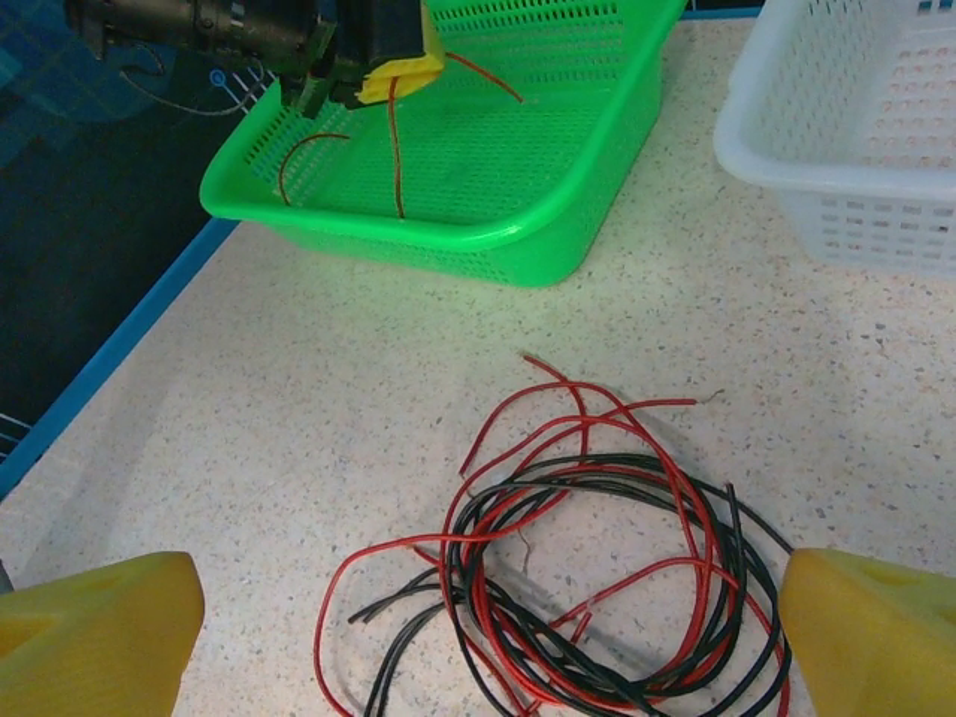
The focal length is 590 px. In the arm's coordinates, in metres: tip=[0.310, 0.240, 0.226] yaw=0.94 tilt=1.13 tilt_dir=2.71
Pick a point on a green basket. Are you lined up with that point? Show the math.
Green basket: pixel (510, 182)
Going straight down, the gripper lands at: (679, 703)
Offset right in the image ≈ -0.060 m
Offset up in the image ≈ 0.369 m
Image right, in the arm's axes = (cos(yaw), sin(yaw)) = (cos(0.94), sin(0.94)) = (0.590, 0.808)
Image up, in the arm's axes = (-sin(yaw), cos(yaw)) = (-0.808, 0.590)
Move = offset right · image right + offset up · image up = -0.060 · (0.590, 0.808) + 0.369 · (-0.808, 0.590) = (-0.334, 0.169) m
Target = tip + move = (0.310, 0.240) + (-0.334, 0.169) = (-0.024, 0.409) m
Distance to move = √((-0.334)² + 0.169²) = 0.374 m
Lined up (within 0.02 m)? 0.374 ≥ 0.02, so no
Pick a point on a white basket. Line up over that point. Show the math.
White basket: pixel (838, 120)
Going straight down, the gripper lands at: (679, 703)
Offset right in the image ≈ 0.154 m
Offset up in the image ≈ 0.291 m
Image right, in the arm's axes = (cos(yaw), sin(yaw)) = (cos(0.94), sin(0.94)) = (0.590, 0.808)
Image up, in the arm's axes = (-sin(yaw), cos(yaw)) = (-0.808, 0.590)
Move = offset right · image right + offset up · image up = 0.154 · (0.590, 0.808) + 0.291 · (-0.808, 0.590) = (-0.144, 0.296) m
Target = tip + move = (0.310, 0.240) + (-0.144, 0.296) = (0.166, 0.536) m
Distance to move = √((-0.144)² + 0.296²) = 0.329 m
Lined up to begin with (within 0.02 m)? 0.329 ≥ 0.02, so no
